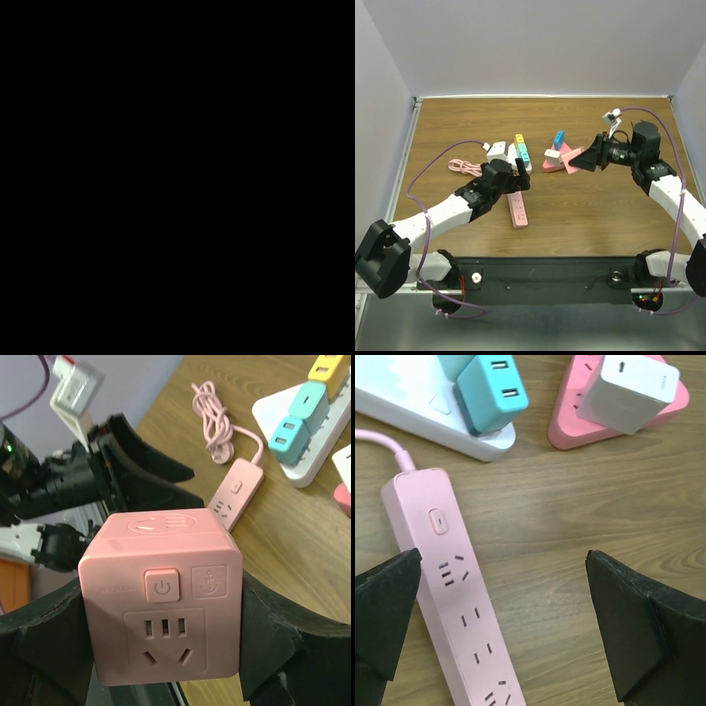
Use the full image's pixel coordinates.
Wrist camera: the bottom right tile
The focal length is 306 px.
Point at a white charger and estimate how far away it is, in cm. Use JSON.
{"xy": [626, 386], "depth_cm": 20.6}
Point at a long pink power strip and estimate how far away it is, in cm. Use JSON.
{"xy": [459, 605], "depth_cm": 21.1}
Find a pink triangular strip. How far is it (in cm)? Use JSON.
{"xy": [576, 421], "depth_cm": 25.7}
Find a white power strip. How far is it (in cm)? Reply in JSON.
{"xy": [381, 394], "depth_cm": 19.2}
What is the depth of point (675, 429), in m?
0.342
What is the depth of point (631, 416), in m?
0.237
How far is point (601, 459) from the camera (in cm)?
30.3
